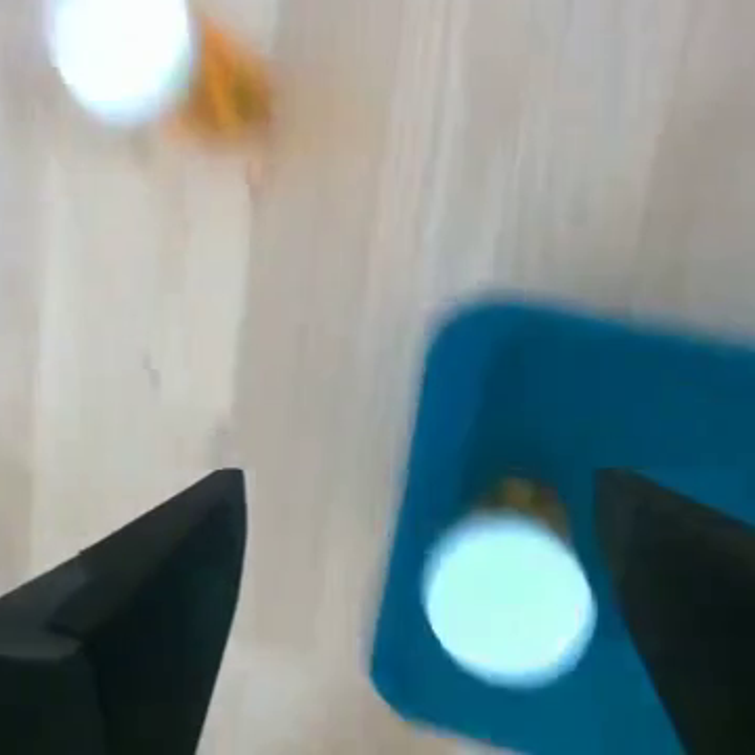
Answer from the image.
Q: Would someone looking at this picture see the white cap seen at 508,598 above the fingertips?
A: No
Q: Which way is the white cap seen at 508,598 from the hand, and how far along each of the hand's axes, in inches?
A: Right by 1.1 inches, down by 2.3 inches, forward by 2.1 inches
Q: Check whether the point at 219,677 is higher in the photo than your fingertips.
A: No
